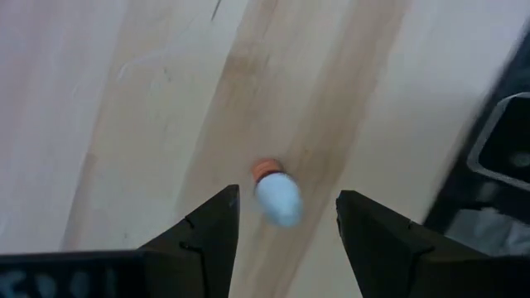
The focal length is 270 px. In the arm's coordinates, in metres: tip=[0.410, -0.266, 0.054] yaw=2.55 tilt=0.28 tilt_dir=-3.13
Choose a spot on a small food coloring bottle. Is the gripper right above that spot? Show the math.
Small food coloring bottle: at (277, 199)
Spot straight below the gripper: (283, 189)
Offset right in the image ≈ -0.004 m
Offset up in the image ≈ -0.004 m
Image right, in the arm's axes = (cos(yaw), sin(yaw)) = (cos(2.55), sin(2.55)) = (-0.830, 0.558)
Image up, in the arm's axes = (-sin(yaw), cos(yaw)) = (-0.558, -0.830)
Move = offset right * image right + offset up * image up = -0.004 * (-0.830, 0.558) + (-0.004) * (-0.558, -0.830) = (0.006, 0.001) m
New position = tip + move = (0.410, -0.266) + (0.006, 0.001) = (0.416, -0.265) m
Distance to move = sqrt(0.006^2 + 0.001^2) = 0.006 m
Lined up (within 0.02 m)? 0.006 < 0.02, so yes
